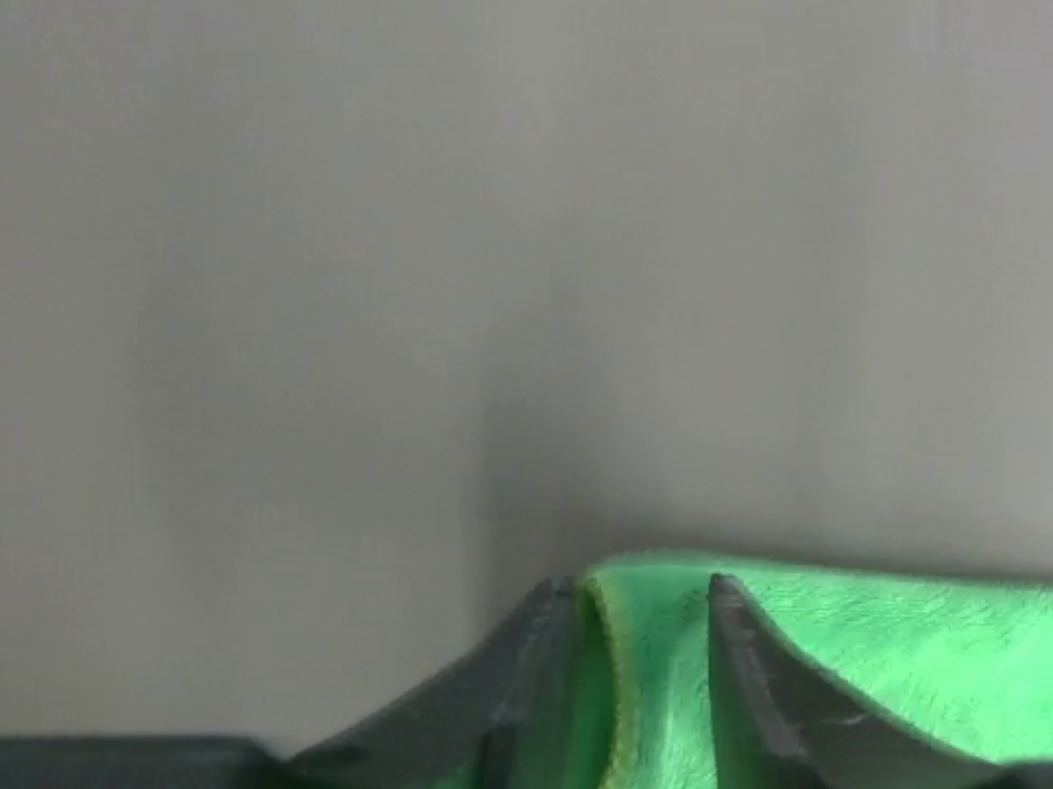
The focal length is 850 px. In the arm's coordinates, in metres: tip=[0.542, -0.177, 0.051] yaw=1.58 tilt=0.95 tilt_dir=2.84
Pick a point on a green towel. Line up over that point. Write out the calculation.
Green towel: pixel (1010, 672)
Going straight down, the gripper lands at: (620, 591)
Gap right in the image ≈ 0.093 m
Gap up in the image ≈ -0.022 m
Image right, in the arm's axes = (cos(yaw), sin(yaw)) = (cos(1.58), sin(1.58)) = (-0.009, 1.000)
Image up, in the arm's axes = (-sin(yaw), cos(yaw)) = (-1.000, -0.009)
Move = gap right × image right + gap up × image up = 0.093 × (-0.009, 1.000) + (-0.022) × (-1.000, -0.009) = (0.021, 0.093) m
New position = tip + move = (0.542, -0.177) + (0.021, 0.093) = (0.563, -0.084) m
Length of the move = √(0.021² + 0.093²) = 0.095 m
Already lined up (within 0.02 m)? 0.095 ≥ 0.02, so no
